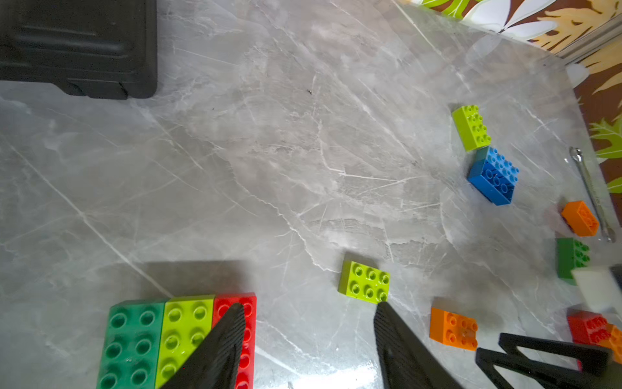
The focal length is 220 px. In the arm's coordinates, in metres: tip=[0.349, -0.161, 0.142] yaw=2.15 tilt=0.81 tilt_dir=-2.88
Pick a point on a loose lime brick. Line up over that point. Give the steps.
Loose lime brick: at (365, 283)
Spot straight below the gripper: (267, 285)
Gap right in the picture ≈ 0.097 m
Gap up in the picture ≈ 0.001 m
Picture right, in the arm's axes = (cos(yaw), sin(yaw)) = (cos(2.15), sin(2.15)) = (-0.547, 0.837)
Picture up, in the arm's axes = (-sin(yaw), cos(yaw)) = (-0.837, -0.547)
Move = gap right * picture right + gap up * picture up = 0.097 * (-0.547, 0.837) + 0.001 * (-0.837, -0.547) = (-0.054, 0.081) m
New position = tip + move = (0.349, -0.161) + (-0.054, 0.081) = (0.295, -0.080) m
Distance to move = sqrt((-0.054)^2 + 0.081^2) = 0.097 m
Lined up already (within 0.02 m)? 0.097 >= 0.02, so no
